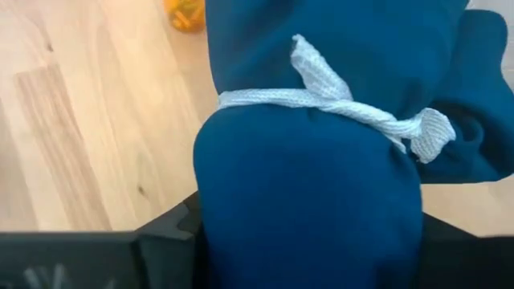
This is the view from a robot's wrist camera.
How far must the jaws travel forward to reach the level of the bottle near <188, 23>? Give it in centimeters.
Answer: Approx. 15.9 cm.
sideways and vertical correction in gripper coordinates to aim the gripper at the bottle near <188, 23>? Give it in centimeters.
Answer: Left: 7.2 cm, then up: 7.6 cm.
